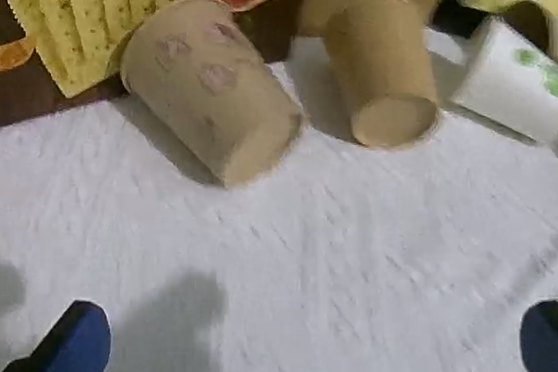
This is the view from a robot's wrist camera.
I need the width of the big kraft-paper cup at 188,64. 6.0 centimetres
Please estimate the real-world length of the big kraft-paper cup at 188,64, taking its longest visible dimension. 10.3 centimetres
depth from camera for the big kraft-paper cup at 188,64 23.5 centimetres
